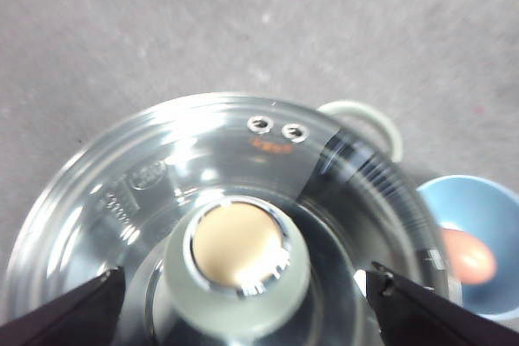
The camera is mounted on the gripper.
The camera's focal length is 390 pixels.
* **the bowl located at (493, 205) left or right of hand:** Right
* **end effector tip to the egg distance:** 0.268m
* **lateral move to align with the knob:** 0.004m to the left
* **range to the bowl:** 0.340m
